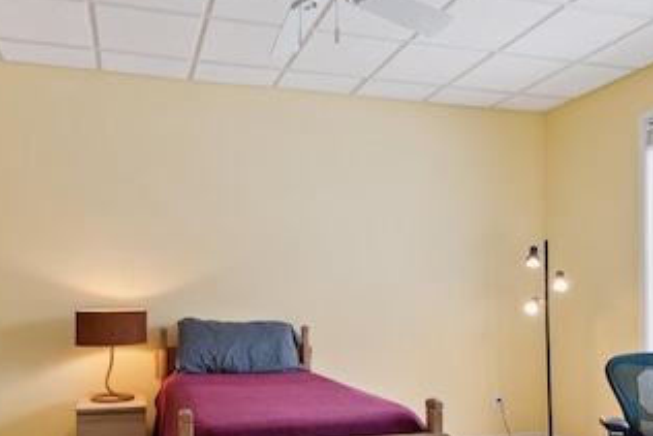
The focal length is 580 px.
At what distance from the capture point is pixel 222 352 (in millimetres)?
3467

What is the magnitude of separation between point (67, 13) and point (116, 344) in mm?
1785

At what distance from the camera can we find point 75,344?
134 inches

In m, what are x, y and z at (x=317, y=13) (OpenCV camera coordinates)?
(-0.07, -1.05, 3.22)

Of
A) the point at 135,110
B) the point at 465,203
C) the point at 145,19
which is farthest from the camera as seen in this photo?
the point at 465,203

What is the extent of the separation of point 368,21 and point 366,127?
49.2 inches

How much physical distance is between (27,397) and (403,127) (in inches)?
129

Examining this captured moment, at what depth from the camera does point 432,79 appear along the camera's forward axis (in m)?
4.19

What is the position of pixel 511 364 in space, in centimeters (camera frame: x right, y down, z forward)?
(145, 118, 461)

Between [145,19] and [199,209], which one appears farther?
[199,209]

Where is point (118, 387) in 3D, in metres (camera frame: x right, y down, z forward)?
(-1.37, 1.12, 3.62)

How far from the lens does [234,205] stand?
4074mm

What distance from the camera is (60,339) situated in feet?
11.7

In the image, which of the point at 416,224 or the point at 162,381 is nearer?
the point at 162,381

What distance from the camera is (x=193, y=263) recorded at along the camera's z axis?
391 centimetres

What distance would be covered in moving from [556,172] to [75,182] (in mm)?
3602

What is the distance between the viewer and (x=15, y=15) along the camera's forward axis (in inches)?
123

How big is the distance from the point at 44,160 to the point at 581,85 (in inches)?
146

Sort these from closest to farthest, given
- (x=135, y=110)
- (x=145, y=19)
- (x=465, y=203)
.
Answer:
(x=145, y=19), (x=135, y=110), (x=465, y=203)

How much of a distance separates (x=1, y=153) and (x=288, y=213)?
1.91m

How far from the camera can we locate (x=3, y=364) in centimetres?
344

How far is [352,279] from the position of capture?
14.1ft

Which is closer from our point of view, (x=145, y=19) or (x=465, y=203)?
(x=145, y=19)
